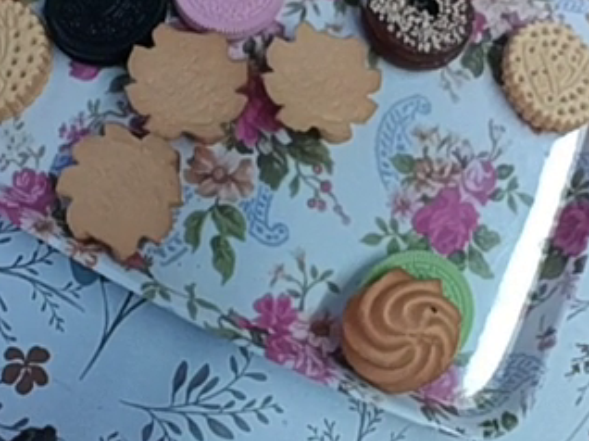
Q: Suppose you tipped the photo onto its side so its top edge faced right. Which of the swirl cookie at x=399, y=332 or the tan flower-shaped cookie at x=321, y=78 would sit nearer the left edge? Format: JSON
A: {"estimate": "the swirl cookie"}
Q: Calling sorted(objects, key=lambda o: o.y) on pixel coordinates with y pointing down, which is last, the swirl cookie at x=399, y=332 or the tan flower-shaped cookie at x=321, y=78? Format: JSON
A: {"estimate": "the swirl cookie"}
